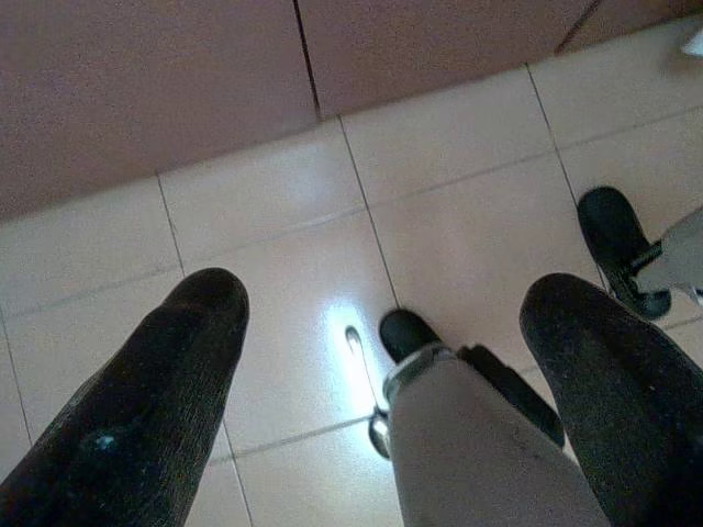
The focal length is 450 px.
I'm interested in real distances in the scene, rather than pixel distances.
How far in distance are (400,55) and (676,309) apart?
51.9 cm

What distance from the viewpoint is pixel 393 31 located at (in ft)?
1.538

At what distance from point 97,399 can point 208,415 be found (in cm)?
2.1

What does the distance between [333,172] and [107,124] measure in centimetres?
28.6

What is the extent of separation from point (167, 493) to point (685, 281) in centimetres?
55.1

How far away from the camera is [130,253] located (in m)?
0.640

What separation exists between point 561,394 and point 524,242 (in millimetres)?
571

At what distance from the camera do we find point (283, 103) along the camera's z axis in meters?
0.577

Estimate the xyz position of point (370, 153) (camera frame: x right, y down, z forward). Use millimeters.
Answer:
(22, -158, 632)

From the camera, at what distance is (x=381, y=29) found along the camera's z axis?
1.501 ft

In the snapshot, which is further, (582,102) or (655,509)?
(582,102)

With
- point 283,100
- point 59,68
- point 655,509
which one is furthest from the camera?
point 283,100

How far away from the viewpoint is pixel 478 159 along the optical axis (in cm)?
62.9

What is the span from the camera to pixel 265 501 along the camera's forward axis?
2.043 feet

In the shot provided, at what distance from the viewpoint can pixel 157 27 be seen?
360mm

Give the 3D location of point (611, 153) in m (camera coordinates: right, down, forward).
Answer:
(0.363, -0.157, 0.622)

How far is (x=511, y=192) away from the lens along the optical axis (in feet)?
2.055

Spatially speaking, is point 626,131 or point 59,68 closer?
point 59,68

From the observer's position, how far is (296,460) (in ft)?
2.046

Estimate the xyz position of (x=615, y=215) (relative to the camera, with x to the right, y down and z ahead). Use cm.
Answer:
(35.9, -6.6, 60.7)

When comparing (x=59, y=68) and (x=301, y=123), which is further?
(x=301, y=123)

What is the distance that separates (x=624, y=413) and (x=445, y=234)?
570mm

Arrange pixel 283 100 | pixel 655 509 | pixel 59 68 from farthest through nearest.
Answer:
1. pixel 283 100
2. pixel 59 68
3. pixel 655 509
